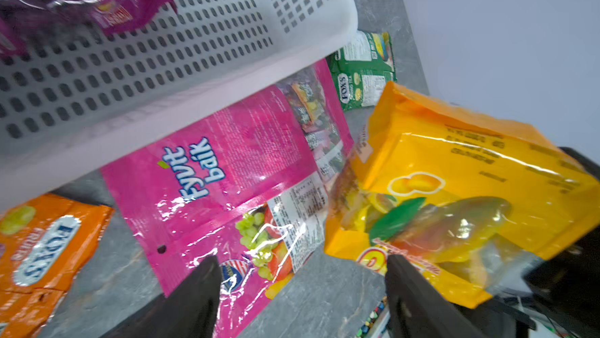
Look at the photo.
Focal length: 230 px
Is the gripper going to be short of the magenta bag at (221, 190) even after moving 20 centimeters in the direction it points?
no

How far forward of the tool tip is the basket at (72, 104), along the tool axis?
11.6 centimeters

Does the TCP fall short of the yellow-orange plastic bag at (457, 190) after 2 centimeters along its heading?
yes

What up/down adjustment of the end effector, in its own frame, centers it on the yellow-orange plastic bag at (457, 190)?
up 0.7 centimeters

The basket at (72, 104) is the target. How far do I shift sideways and vertically to align?
left 18.6 centimeters, up 2.7 centimeters

Which side of the fingers is the magenta bag at (221, 190) on, and how far over?
left 7.6 centimeters

